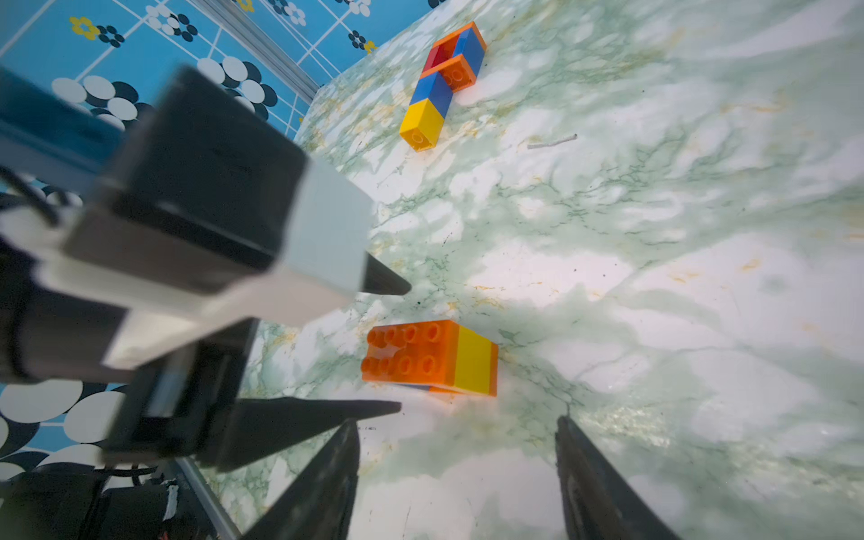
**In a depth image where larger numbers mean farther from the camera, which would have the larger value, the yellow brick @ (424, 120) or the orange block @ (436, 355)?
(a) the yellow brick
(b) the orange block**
a

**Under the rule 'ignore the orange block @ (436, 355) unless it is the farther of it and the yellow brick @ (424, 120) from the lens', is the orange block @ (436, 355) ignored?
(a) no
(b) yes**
b

